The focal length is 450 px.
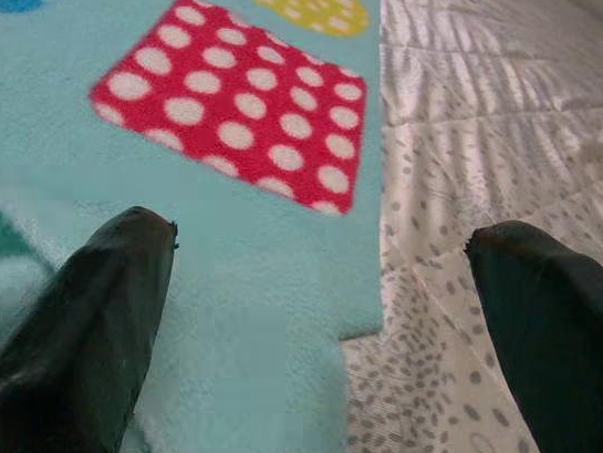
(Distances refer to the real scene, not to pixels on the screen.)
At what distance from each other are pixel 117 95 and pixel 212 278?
0.102m

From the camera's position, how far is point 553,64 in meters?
0.624

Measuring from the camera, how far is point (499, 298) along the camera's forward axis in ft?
0.300

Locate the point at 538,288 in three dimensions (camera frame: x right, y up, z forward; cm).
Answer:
(4.0, -1.0, 7.7)

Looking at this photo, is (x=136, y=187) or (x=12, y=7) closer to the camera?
(x=136, y=187)

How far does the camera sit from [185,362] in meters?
0.127

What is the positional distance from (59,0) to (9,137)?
105 mm

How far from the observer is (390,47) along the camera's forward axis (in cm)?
38.5

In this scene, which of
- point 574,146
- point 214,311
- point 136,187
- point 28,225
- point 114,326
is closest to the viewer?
point 114,326

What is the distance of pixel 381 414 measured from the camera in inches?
6.44

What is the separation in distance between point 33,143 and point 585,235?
1.145ft

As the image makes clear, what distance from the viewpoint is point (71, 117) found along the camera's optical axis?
0.592ft

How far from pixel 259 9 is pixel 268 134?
0.435 ft

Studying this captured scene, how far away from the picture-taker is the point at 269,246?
0.186m

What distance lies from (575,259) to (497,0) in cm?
80.7

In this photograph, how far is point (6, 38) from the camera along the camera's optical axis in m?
0.190

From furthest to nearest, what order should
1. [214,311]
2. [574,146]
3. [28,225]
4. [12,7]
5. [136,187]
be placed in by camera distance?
[574,146]
[12,7]
[136,187]
[214,311]
[28,225]

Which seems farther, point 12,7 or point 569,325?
point 12,7

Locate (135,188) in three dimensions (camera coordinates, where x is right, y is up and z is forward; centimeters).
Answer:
(-6.5, 1.5, 17.3)

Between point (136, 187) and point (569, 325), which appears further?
point (136, 187)

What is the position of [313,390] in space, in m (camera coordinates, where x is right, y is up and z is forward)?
(0.004, -0.053, 0.147)

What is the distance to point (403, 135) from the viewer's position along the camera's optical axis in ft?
0.990

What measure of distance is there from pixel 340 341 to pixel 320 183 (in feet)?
0.279
